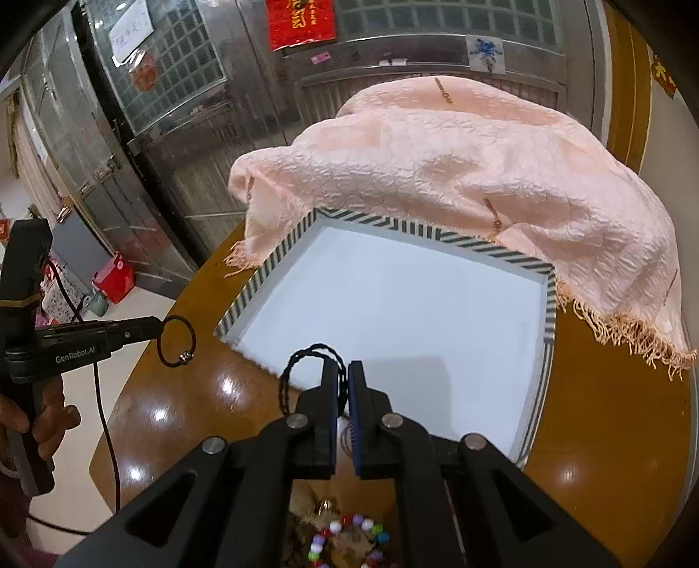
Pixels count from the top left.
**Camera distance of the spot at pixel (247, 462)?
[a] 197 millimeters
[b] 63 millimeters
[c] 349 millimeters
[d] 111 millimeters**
[b] 63 millimeters

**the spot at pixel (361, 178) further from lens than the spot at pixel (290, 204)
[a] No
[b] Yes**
[a] No

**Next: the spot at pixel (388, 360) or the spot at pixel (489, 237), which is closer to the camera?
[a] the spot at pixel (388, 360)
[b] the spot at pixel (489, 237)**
[a] the spot at pixel (388, 360)

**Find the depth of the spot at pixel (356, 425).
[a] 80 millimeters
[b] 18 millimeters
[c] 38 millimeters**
[a] 80 millimeters

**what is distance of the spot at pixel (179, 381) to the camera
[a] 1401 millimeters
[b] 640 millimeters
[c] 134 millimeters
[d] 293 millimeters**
[d] 293 millimeters

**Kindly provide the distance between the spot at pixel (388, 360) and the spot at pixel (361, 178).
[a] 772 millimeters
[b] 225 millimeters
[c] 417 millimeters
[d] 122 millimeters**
[b] 225 millimeters

